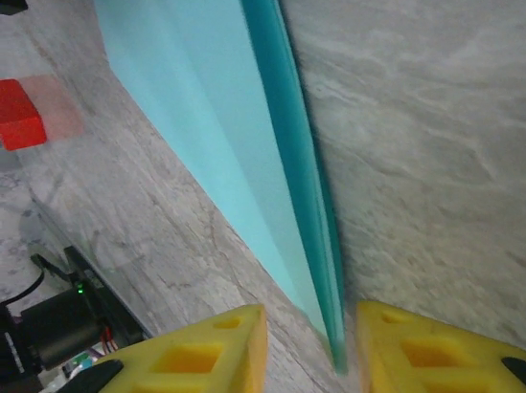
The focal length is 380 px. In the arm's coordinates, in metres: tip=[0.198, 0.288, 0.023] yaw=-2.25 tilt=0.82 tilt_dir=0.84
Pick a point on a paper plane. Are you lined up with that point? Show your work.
Paper plane: pixel (192, 74)
Spot straight below the gripper: (324, 311)
Error right in the image ~ -0.055 m
Error up in the image ~ 0.055 m
Image right, in the arm's axes = (cos(yaw), sin(yaw)) = (cos(-2.25), sin(-2.25)) = (-0.628, -0.778)
Image up, in the arm's axes = (-sin(yaw), cos(yaw)) = (0.778, -0.628)
Move = error right * image right + error up * image up = -0.055 * (-0.628, -0.778) + 0.055 * (0.778, -0.628) = (0.077, 0.008) m
Target = tip + move = (0.198, 0.288) + (0.077, 0.008) = (0.275, 0.296) m
Distance to move = sqrt(0.077**2 + 0.008**2) = 0.077 m
Lined up (within 0.02 m)? 0.077 >= 0.02, so no
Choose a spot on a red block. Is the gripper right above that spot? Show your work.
Red block: pixel (19, 114)
Spot straight below the gripper: (324, 311)
Error right in the image ~ -0.334 m
Error up in the image ~ 0.003 m
Image right, in the arm's axes = (cos(yaw), sin(yaw)) = (cos(-2.25), sin(-2.25)) = (-0.628, -0.778)
Image up, in the arm's axes = (-sin(yaw), cos(yaw)) = (0.778, -0.628)
Move = error right * image right + error up * image up = -0.334 * (-0.628, -0.778) + 0.003 * (0.778, -0.628) = (0.212, 0.258) m
Target = tip + move = (0.198, 0.288) + (0.212, 0.258) = (0.410, 0.546) m
Distance to move = sqrt(0.212**2 + 0.258**2) = 0.334 m
Lined up (within 0.02 m)? 0.334 >= 0.02, so no
